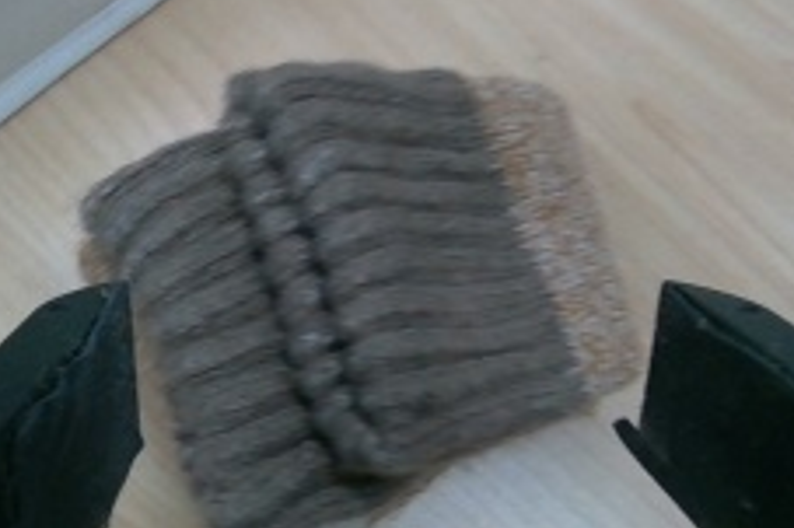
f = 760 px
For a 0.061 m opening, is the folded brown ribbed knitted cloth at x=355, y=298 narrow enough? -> no
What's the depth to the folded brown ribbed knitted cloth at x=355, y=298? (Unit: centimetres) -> I'd estimate 14.0 cm.
